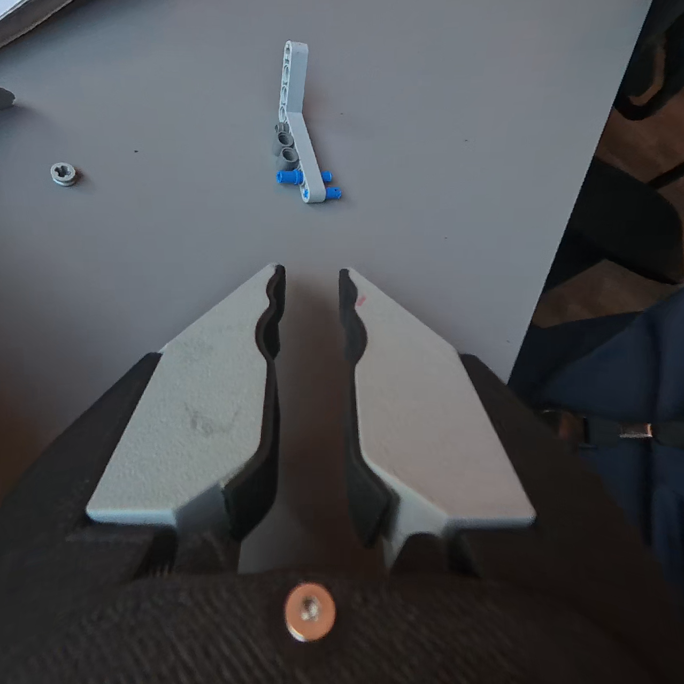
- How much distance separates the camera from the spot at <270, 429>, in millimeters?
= 78
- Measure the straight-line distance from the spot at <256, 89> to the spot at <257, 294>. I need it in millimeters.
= 126
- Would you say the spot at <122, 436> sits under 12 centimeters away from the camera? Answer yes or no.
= Yes
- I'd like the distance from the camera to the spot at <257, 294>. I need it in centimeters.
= 11.2
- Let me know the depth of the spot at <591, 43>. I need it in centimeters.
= 31.4
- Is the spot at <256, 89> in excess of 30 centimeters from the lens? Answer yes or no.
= No
